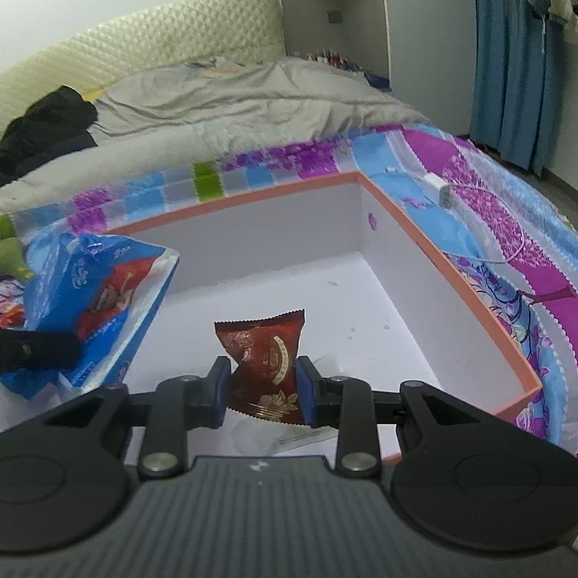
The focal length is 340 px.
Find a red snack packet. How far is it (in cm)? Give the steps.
Position in the image: (264, 347)
Opposite edges: (259, 320), (259, 417)
Span in pixels = 417 - 320 = 97 px
True span ≈ 5.0 cm
Distance from the camera = focal length × true span / span in pixels = 340 × 5.0 / 97 = 17.5 cm
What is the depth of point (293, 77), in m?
0.944
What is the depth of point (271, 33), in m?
1.510
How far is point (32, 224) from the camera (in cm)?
60.8
